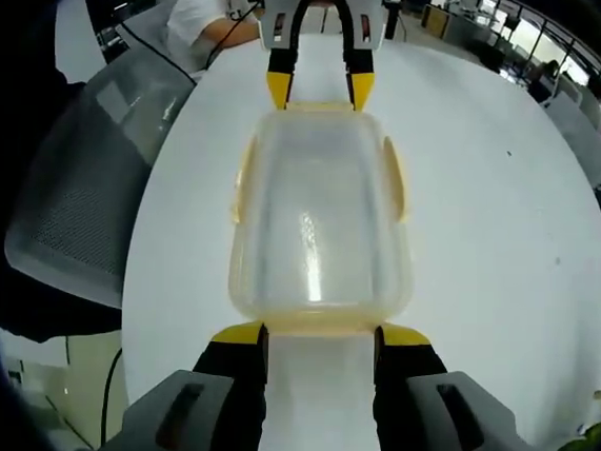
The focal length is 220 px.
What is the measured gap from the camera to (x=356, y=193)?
0.211 m

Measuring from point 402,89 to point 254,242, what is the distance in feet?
1.214

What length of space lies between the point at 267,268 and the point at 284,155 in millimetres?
123

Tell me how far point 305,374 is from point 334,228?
0.130 m

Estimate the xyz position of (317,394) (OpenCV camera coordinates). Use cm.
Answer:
(1.1, 14.1, 14.8)

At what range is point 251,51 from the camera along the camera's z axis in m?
0.431

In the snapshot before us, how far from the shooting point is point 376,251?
0.181 meters

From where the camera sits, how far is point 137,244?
0.218 meters

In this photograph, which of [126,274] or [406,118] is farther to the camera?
[406,118]

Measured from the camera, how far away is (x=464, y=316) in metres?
0.162

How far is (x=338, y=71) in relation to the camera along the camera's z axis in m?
0.349

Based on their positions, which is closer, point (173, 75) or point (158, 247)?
point (158, 247)

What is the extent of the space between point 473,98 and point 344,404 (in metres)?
0.592

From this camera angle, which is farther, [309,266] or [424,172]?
[424,172]

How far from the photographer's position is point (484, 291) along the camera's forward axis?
0.557 feet

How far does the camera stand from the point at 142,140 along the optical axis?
28.3 centimetres

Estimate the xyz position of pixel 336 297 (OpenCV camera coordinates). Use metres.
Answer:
(0.027, 0.055, 0.162)
